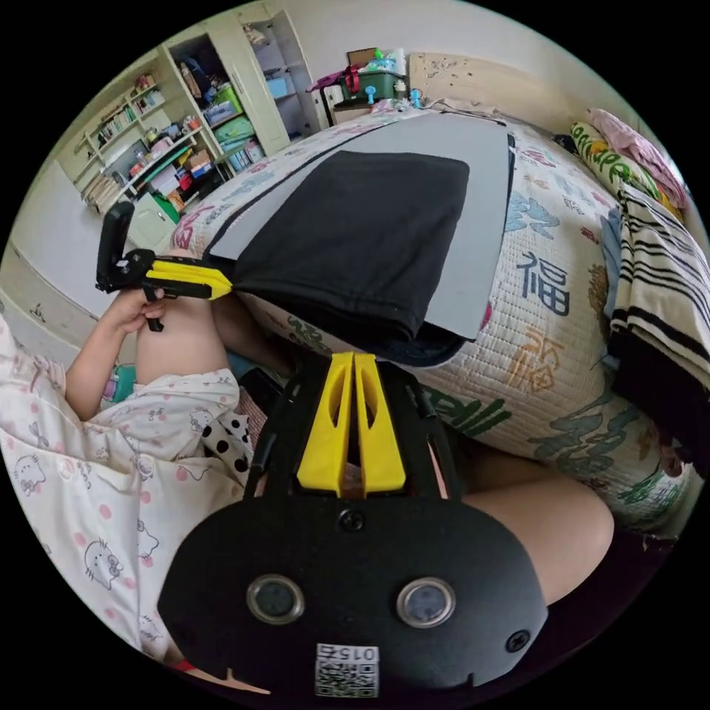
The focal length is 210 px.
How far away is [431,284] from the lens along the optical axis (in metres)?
0.292

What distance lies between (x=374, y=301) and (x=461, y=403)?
0.284m

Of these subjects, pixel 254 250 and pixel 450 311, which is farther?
pixel 254 250

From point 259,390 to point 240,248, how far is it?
46.3cm

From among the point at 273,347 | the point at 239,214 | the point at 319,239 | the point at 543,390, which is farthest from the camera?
the point at 273,347

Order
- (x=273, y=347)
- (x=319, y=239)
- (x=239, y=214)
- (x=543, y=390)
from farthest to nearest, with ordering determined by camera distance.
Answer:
(x=273, y=347) > (x=239, y=214) > (x=319, y=239) > (x=543, y=390)

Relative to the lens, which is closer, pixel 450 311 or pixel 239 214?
pixel 450 311

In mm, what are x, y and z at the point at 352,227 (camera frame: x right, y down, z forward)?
(-7, -257, 359)

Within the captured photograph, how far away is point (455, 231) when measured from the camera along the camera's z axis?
33.2 centimetres

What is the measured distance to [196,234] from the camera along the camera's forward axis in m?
0.651

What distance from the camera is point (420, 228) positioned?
12.88 inches

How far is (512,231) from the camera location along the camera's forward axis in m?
0.349

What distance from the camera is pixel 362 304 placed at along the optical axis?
0.305m

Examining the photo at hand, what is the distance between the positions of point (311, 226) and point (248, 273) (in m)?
0.171

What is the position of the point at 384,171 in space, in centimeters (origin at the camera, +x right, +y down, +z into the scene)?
(7.7, -51.4, 43.2)

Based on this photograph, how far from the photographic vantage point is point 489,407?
0.368 m

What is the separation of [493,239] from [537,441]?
1.424 feet

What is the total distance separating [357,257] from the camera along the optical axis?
1.091 feet

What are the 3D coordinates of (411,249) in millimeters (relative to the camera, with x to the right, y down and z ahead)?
(92, -183, 312)

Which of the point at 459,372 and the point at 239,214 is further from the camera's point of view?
the point at 239,214

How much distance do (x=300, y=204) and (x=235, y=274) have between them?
0.237 metres

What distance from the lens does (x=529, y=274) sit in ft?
1.009

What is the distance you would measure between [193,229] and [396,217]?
93.9 centimetres
